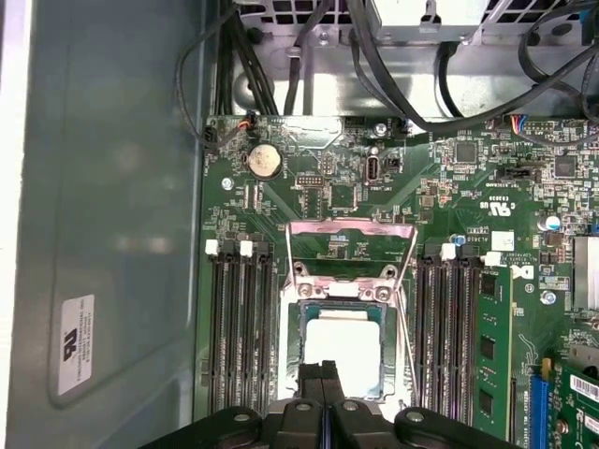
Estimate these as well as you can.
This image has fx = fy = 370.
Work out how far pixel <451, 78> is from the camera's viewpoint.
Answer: 24.0 centimetres.
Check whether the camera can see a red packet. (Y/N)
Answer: N.
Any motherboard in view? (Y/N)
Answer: Y.
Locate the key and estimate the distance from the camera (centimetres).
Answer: I don't see any key in this image.
